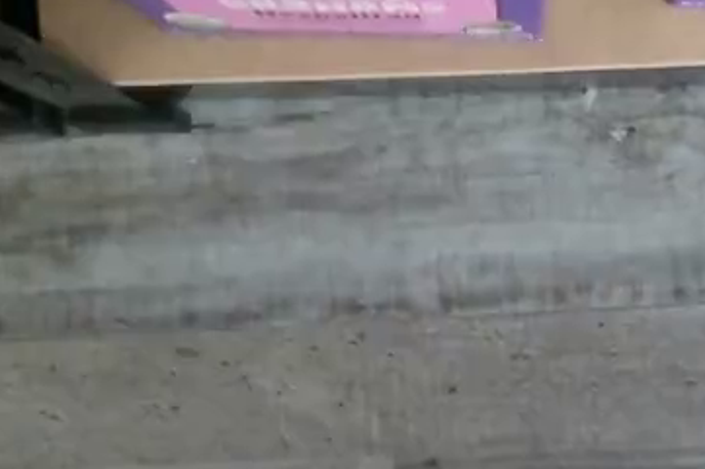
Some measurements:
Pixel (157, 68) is 74 mm above the floor.
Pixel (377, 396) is 0 mm above the floor.
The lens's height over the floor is 504 mm.
